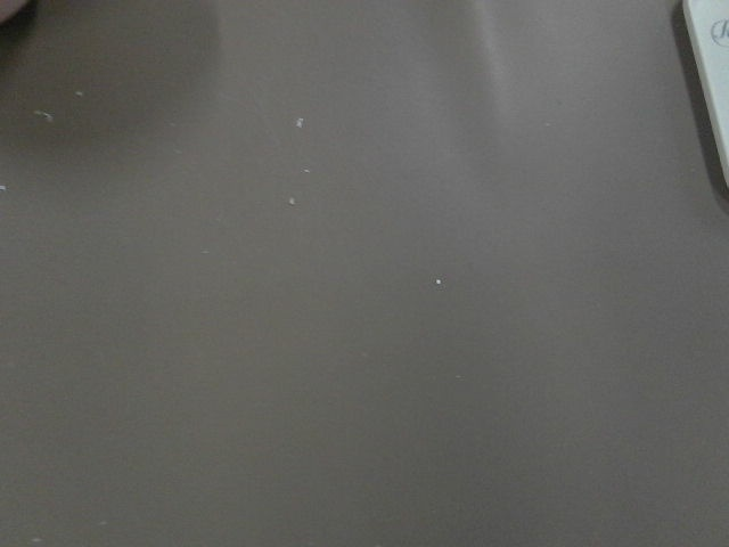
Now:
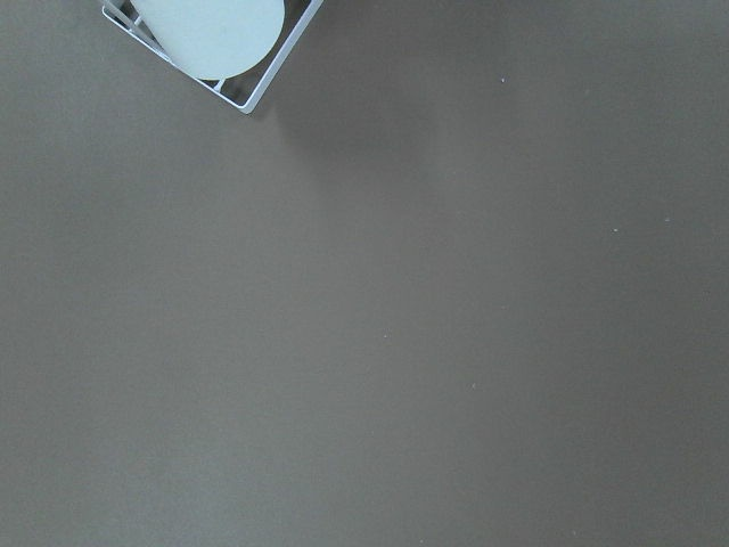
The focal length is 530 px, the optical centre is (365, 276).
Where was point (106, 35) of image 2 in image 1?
out of view
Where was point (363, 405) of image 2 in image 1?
out of view
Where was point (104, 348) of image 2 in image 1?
out of view
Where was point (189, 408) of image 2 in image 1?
out of view
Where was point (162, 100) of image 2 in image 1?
out of view
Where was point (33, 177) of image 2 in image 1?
out of view
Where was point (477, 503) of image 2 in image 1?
out of view
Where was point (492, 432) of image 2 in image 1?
out of view
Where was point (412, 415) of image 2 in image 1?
out of view
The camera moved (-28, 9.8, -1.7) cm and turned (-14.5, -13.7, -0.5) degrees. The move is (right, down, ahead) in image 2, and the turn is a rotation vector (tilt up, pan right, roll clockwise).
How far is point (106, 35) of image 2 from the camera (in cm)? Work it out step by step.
Match in image 1: out of view, so can't triangulate
Depth by eye ≈ 40.1 cm
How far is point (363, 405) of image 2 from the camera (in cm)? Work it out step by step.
Match in image 1: out of view, so can't triangulate
Depth by eye ≈ 39.5 cm
